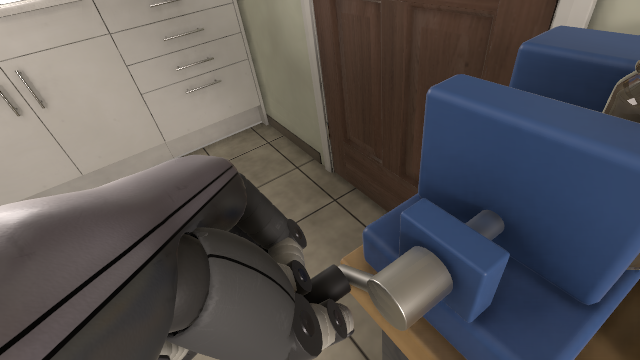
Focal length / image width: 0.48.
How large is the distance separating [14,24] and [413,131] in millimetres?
1584

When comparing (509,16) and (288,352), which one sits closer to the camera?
(288,352)

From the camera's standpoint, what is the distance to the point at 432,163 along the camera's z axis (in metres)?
0.16

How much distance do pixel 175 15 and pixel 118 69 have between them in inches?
14.74

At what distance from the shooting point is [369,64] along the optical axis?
105.0 cm

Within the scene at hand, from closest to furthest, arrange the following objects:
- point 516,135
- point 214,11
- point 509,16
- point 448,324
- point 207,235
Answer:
1. point 207,235
2. point 516,135
3. point 448,324
4. point 509,16
5. point 214,11

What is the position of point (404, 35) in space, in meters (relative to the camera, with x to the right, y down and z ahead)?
(0.230, -0.394, 0.873)

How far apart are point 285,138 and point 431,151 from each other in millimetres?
1842

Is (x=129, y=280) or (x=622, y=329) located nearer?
(x=129, y=280)

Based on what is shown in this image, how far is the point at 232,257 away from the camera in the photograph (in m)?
0.08

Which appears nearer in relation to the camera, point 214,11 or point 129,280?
point 129,280

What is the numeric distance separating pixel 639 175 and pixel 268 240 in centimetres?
12.7

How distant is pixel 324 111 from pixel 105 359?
1.42m

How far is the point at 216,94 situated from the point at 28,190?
3.341ft

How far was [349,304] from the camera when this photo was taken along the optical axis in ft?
3.54

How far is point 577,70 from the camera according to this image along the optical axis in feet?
0.51

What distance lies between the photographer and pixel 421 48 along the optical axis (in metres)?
0.85

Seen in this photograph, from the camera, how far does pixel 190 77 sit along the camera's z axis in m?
1.72

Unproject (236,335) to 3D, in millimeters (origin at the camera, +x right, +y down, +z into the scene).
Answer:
(-20, 38, 77)

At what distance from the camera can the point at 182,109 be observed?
1770 millimetres

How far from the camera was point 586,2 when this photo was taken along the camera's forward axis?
20.30 inches

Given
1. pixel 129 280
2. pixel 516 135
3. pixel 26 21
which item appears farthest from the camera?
pixel 26 21

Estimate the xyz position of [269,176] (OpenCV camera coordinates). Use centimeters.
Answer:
(-26.6, -1.8, 168.9)
